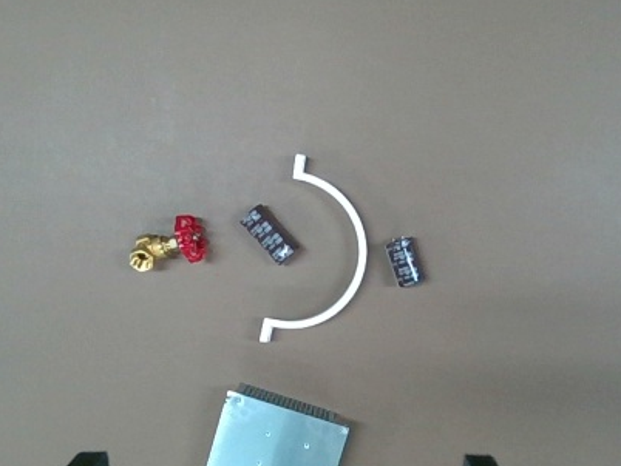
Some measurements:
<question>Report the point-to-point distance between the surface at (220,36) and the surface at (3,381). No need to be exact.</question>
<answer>448 mm</answer>
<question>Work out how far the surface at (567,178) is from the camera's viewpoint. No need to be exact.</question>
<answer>616 mm</answer>
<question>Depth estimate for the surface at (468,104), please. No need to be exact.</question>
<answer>622 mm</answer>
